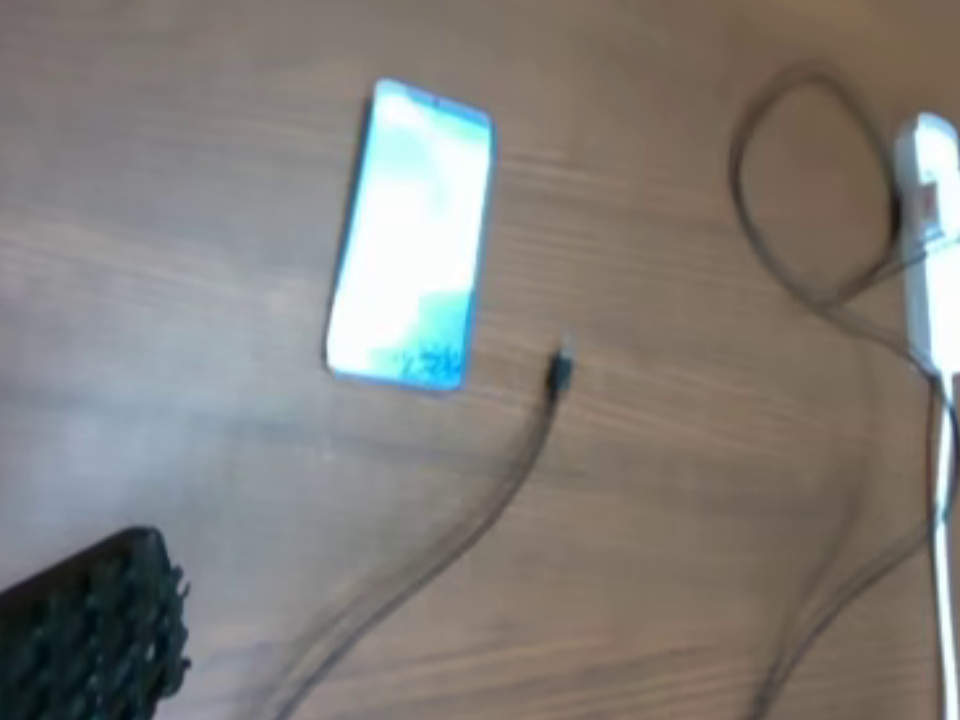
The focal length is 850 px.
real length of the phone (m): 0.16
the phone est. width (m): 0.07
